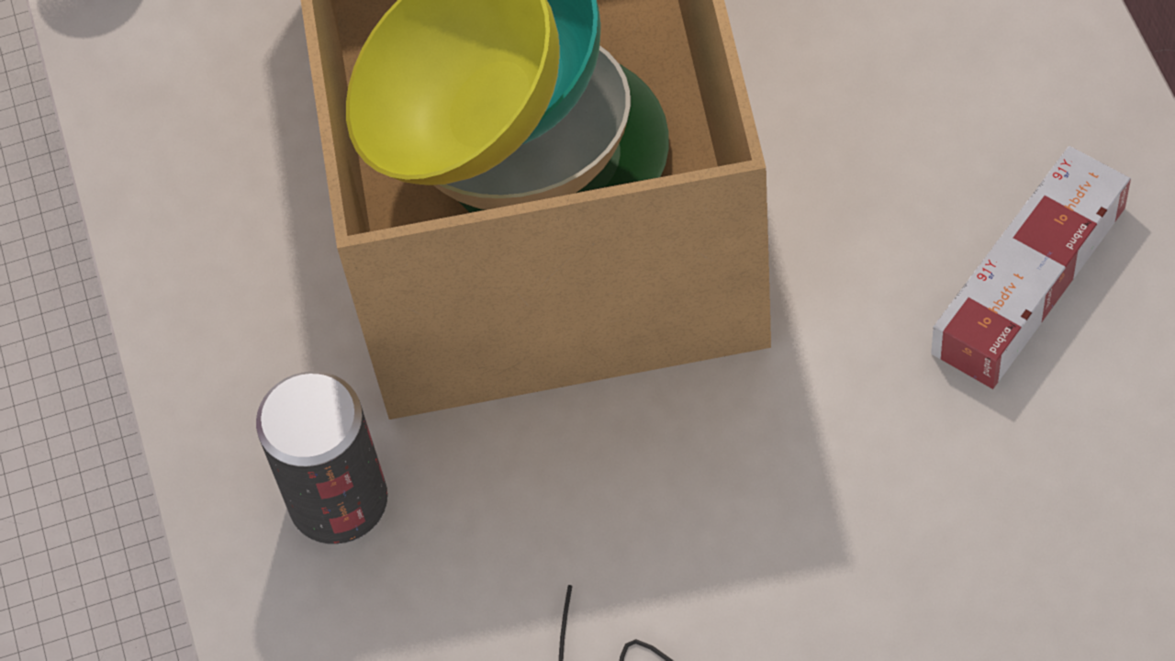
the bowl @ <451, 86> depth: 1.72 metres
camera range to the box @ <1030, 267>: 1.72 metres
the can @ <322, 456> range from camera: 1.60 metres
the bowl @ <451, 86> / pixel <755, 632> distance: 0.41 metres
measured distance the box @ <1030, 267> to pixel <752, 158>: 0.26 metres
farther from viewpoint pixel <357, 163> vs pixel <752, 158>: Pixel <357, 163>
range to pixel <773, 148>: 1.83 metres
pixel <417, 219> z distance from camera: 1.82 metres
